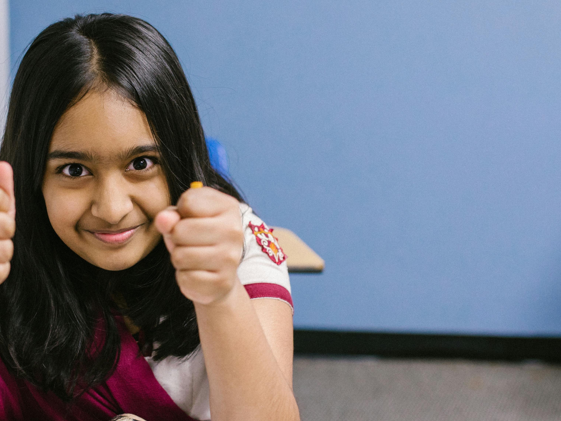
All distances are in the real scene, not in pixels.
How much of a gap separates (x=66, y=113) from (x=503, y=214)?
224 centimetres

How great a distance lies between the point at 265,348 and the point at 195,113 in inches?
12.1

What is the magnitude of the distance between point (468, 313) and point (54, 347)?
2211 mm

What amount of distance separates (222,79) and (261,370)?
2.03m

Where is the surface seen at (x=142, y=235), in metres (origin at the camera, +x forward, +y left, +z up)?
(0.90, 0.15, -0.03)

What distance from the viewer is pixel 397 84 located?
277cm

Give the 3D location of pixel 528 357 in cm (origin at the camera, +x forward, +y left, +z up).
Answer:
(299, -85, -51)

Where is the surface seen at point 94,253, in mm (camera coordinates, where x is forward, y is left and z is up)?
(889, 204, -47)

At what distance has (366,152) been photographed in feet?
9.21

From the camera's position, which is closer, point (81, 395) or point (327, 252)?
point (81, 395)

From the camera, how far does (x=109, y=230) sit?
0.88m

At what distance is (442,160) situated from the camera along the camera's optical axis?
9.28 feet

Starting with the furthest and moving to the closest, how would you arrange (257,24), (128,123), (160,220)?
(257,24)
(128,123)
(160,220)

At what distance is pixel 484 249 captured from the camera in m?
2.90

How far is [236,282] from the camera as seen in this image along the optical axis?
2.46 ft

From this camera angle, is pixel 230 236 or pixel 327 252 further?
pixel 327 252

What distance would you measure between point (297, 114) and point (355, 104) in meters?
0.19

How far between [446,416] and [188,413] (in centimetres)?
172

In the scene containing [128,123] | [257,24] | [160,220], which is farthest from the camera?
[257,24]

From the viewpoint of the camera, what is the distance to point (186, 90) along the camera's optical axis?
958mm

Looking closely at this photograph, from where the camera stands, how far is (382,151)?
111 inches

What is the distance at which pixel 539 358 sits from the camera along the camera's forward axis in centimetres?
300
